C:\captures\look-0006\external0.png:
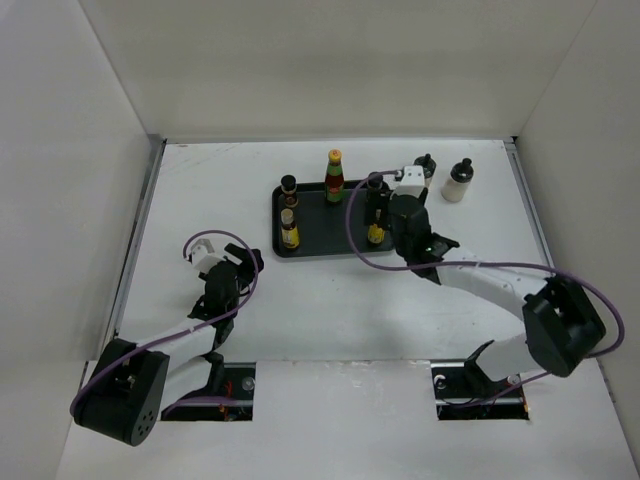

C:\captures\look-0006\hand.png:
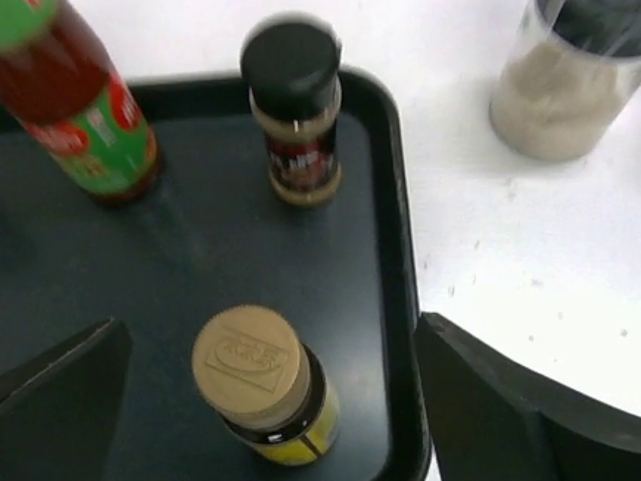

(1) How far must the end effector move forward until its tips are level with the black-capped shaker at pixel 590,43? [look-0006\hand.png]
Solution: 13.9 centimeters
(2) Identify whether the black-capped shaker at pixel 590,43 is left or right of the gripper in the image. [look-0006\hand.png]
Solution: Right
